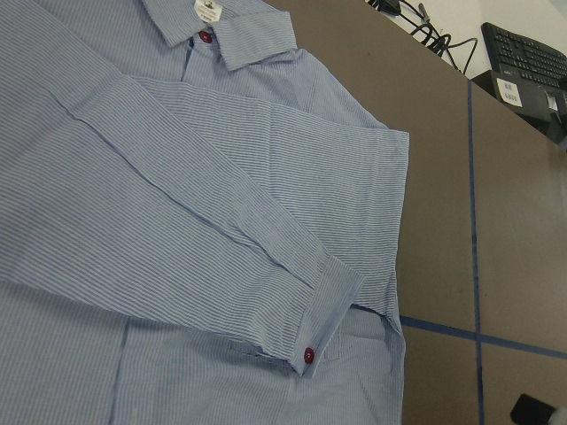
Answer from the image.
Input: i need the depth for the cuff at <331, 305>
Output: 39.1 cm.
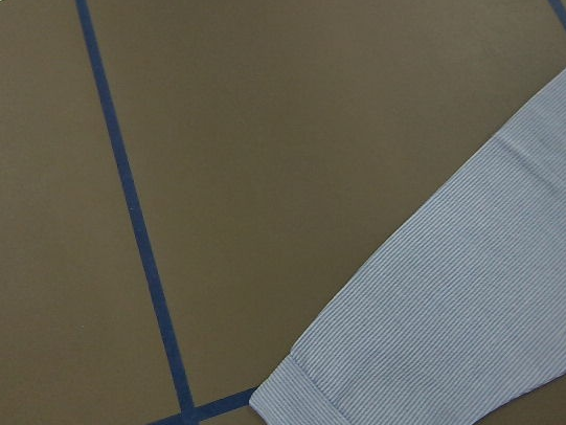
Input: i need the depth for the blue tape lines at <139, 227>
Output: 36.9 cm.
